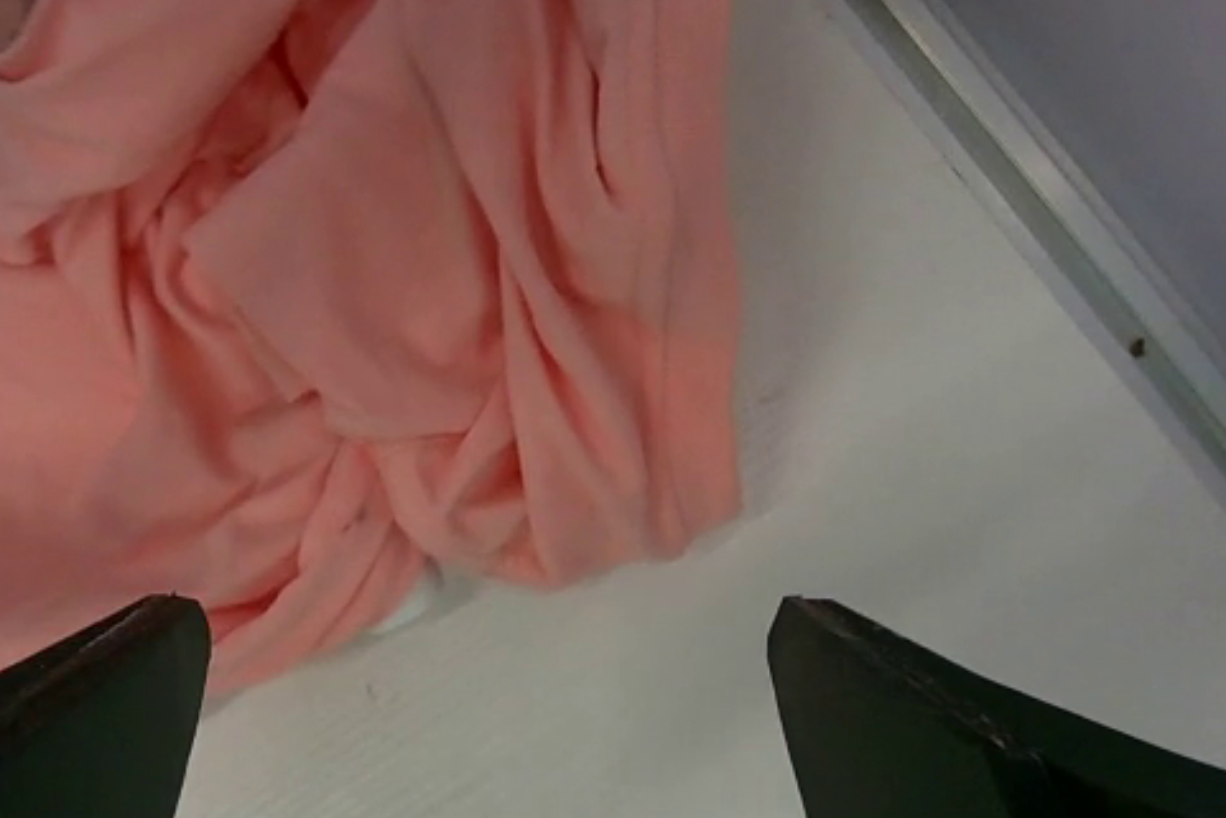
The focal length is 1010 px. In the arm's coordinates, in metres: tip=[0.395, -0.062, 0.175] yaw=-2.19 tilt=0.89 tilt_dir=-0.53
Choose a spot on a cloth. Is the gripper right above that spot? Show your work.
Cloth: at (307, 273)
Spot straight below the gripper: (545, 570)
Gap right in the picture ≈ -0.057 m
Gap up in the picture ≈ 0.077 m
Picture right, in the arm's axes = (cos(yaw), sin(yaw)) = (cos(-2.19), sin(-2.19)) = (-0.580, -0.814)
Picture up, in the arm's axes = (-sin(yaw), cos(yaw)) = (0.814, -0.580)
Move = gap right × picture right + gap up × picture up = -0.057 × (-0.580, -0.814) + 0.077 × (0.814, -0.580) = (0.096, 0.002) m
Target = tip + move = (0.395, -0.062) + (0.096, 0.002) = (0.491, -0.060) m
Distance to move = √(0.096² + 0.002²) = 0.096 m
Lined up (within 0.02 m)? 0.096 ≥ 0.02, so no
